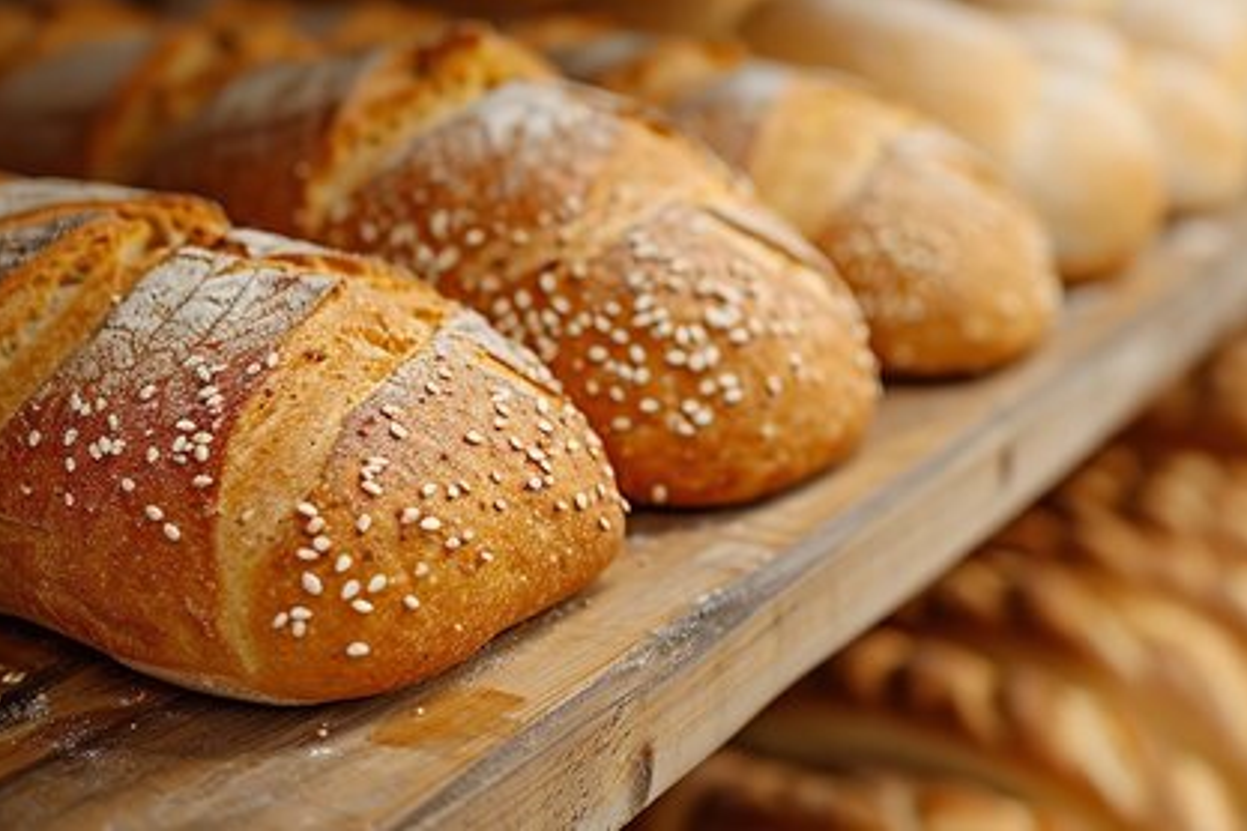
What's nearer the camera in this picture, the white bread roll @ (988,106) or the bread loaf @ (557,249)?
the bread loaf

